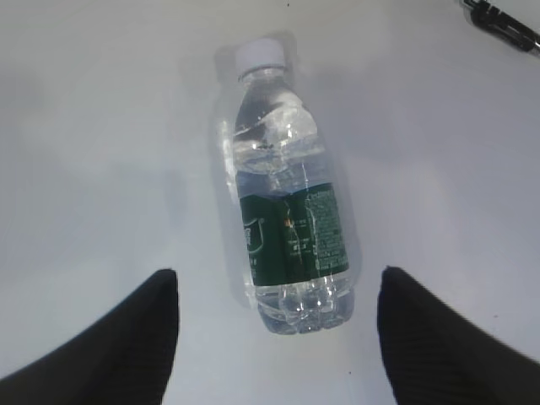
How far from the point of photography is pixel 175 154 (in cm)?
29.6

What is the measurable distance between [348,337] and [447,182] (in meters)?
0.13

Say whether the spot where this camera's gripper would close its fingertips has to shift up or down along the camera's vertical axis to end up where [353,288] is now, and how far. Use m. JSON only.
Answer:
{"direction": "down", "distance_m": 0.037}

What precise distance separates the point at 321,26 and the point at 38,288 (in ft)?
0.89

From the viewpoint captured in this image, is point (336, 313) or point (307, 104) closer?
point (336, 313)

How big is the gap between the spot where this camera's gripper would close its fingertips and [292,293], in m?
0.12

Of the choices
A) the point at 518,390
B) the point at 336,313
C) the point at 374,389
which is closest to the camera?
the point at 518,390

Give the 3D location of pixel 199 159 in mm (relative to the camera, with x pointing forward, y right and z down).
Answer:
(295, -50, -21)

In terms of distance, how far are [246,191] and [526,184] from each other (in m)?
0.20

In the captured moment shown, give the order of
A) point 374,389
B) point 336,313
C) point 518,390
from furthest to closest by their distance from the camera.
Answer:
point 374,389 > point 336,313 > point 518,390

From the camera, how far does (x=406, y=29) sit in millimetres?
301

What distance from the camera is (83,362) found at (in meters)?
0.07

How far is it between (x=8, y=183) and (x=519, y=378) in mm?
321

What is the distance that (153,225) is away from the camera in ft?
0.96

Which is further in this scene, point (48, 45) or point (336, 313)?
point (48, 45)

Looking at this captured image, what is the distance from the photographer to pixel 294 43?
301 millimetres

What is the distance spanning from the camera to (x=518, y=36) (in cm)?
29.4

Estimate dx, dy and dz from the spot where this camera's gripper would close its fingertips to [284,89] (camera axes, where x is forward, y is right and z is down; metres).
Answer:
(0.135, 0.007, -0.093)

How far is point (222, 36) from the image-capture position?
30.1 centimetres

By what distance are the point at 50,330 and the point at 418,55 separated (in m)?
0.32

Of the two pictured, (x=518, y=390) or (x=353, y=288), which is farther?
(x=353, y=288)

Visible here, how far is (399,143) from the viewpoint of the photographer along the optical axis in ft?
0.97

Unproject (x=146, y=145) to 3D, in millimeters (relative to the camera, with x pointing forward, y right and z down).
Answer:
(296, -88, -31)

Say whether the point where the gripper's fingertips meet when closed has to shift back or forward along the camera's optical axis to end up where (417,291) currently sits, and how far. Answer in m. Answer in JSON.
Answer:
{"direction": "back", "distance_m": 0.019}

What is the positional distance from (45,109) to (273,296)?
209mm

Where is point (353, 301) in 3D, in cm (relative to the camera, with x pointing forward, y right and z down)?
(25.1, 5.0, 6.8)

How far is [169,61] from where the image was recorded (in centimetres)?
30.0
